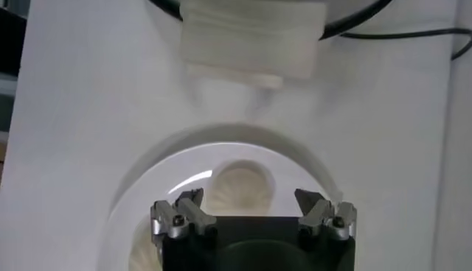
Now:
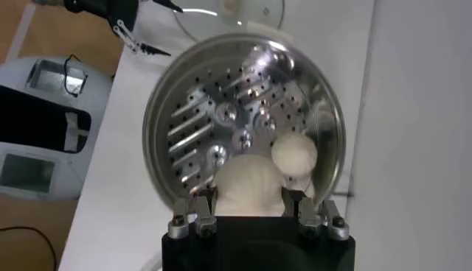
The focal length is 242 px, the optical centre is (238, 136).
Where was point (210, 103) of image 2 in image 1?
out of view
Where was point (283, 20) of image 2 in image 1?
out of view
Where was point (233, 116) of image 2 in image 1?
out of view
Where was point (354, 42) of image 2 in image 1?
out of view
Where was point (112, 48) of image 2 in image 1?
out of view
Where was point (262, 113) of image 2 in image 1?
out of view
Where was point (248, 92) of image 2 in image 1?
out of view
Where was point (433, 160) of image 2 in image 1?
out of view
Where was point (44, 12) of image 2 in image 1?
out of view
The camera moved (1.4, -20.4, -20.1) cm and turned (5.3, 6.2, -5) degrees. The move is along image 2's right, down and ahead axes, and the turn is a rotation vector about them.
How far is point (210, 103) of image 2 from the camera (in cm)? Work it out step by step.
Match in image 1: out of view, so can't triangulate
Depth ≈ 40.7 cm
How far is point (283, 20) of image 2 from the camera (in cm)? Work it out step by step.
Match in image 1: out of view, so can't triangulate
Depth ≈ 61.4 cm
